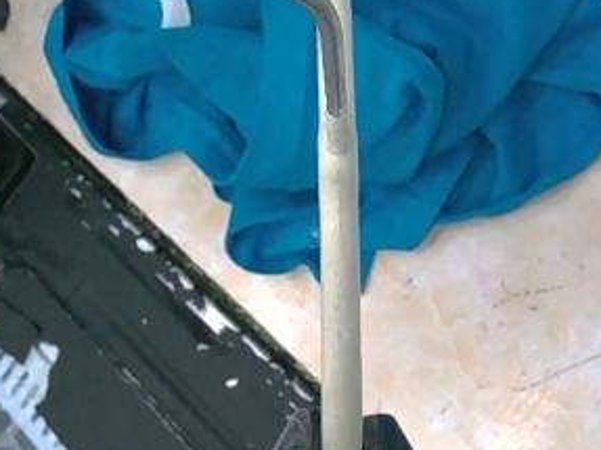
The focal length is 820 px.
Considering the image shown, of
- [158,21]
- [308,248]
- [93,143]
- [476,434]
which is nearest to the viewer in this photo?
[476,434]

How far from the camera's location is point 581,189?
36.7 centimetres

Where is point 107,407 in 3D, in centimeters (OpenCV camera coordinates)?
(-10.3, 9.8, 44.2)

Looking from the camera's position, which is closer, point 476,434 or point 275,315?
point 476,434

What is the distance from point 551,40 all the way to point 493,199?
0.07 m

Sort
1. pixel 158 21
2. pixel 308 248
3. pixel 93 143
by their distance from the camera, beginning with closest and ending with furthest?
pixel 308 248
pixel 158 21
pixel 93 143

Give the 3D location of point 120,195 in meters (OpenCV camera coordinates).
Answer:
(-0.102, -0.015, 0.485)

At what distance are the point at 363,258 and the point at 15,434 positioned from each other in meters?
0.22

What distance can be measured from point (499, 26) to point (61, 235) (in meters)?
0.28

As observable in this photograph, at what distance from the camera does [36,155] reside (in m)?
0.51

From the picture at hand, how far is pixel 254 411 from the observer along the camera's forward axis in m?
0.41

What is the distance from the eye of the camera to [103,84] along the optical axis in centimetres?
45.6

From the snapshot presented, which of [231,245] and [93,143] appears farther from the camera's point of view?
[93,143]

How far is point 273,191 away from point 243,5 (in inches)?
3.26

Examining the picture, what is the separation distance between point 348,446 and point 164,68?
0.35 m

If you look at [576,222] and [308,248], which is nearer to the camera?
[576,222]

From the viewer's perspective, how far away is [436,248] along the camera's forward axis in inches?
15.35

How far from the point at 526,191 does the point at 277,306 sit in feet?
0.45

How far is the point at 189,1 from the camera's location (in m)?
0.41

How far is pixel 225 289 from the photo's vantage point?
1.422 feet

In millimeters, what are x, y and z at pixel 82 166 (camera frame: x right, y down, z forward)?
(-126, -33, 498)

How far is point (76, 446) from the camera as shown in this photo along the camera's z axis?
0.44m

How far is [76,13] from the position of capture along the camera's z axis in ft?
1.52
